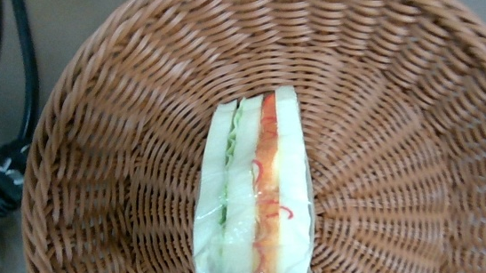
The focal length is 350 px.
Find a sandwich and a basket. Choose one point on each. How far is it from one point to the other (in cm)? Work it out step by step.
Sandwich: at (252, 258), depth ≈ 13.3 cm
Basket: at (421, 169), depth ≈ 22.1 cm
Difference across the image ≈ 10.8 cm
Depth difference = 22.1 - 13.3 = 8.8 cm
Straight-line distance = √(difference across the image² + depth difference²) = √(10.8² + 8.8²) = 13.9 cm
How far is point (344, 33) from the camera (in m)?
0.209
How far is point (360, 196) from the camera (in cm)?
22.2
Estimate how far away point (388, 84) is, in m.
0.222
